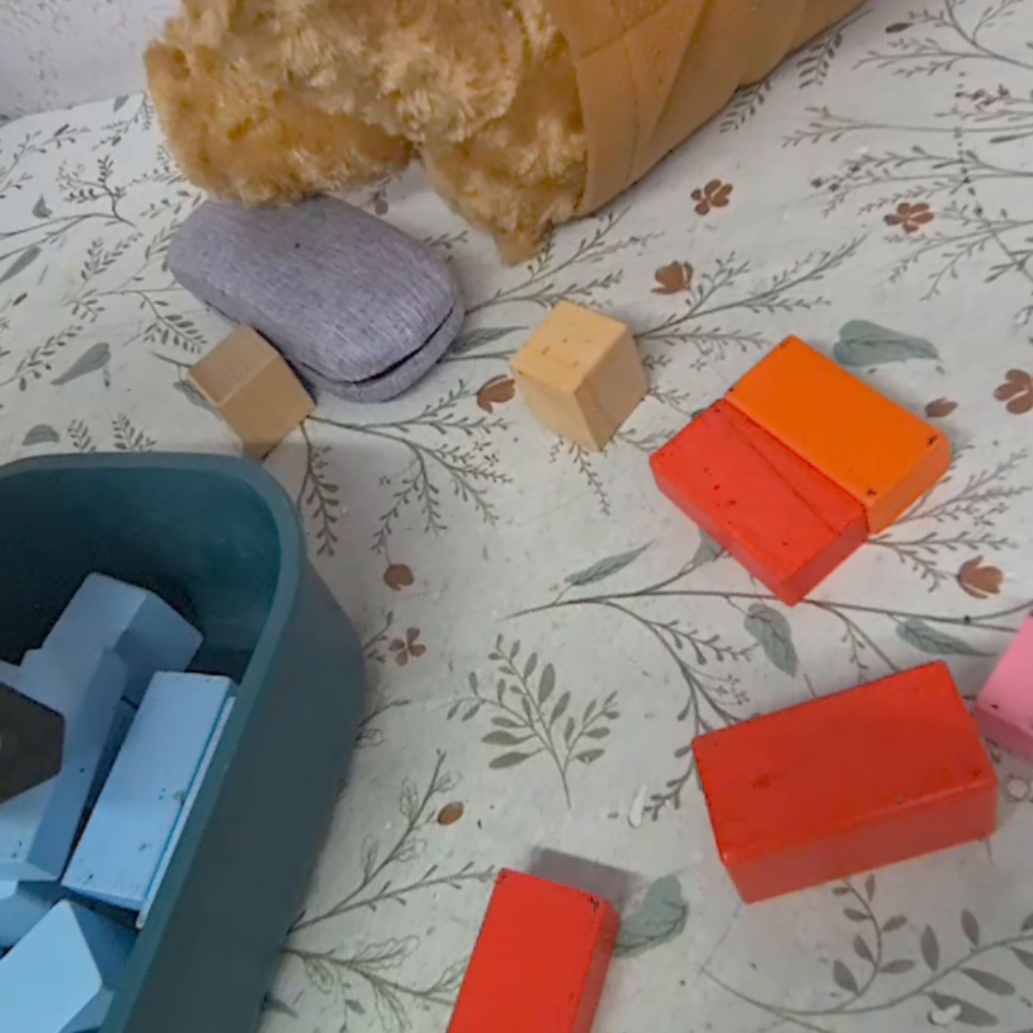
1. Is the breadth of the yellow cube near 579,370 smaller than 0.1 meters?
yes
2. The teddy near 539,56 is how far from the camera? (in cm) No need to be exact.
approximately 33 centimeters
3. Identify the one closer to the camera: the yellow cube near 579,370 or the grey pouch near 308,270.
the yellow cube
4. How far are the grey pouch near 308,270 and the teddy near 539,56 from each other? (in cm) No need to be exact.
approximately 11 centimeters
